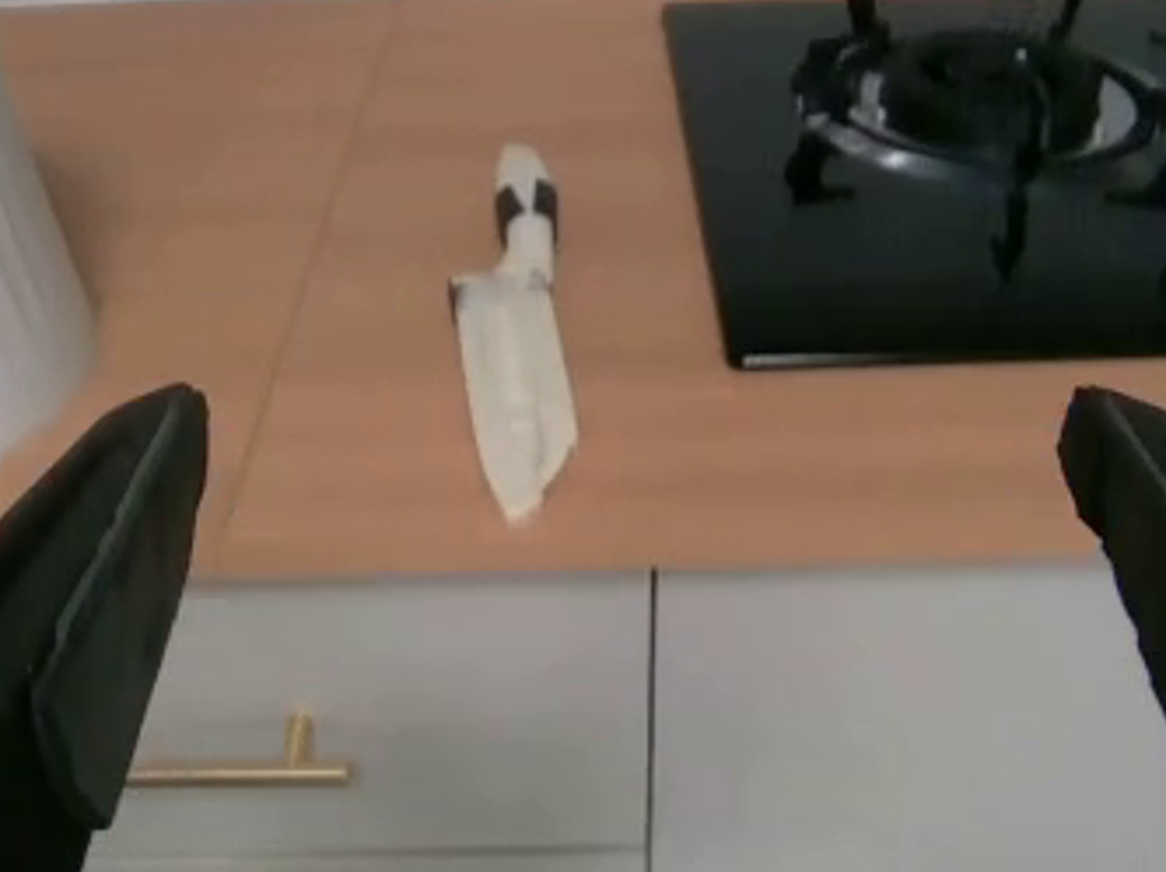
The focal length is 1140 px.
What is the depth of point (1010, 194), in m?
0.548
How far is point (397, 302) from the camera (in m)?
0.508
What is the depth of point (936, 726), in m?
0.494
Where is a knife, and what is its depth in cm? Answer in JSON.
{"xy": [505, 306], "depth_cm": 47.8}
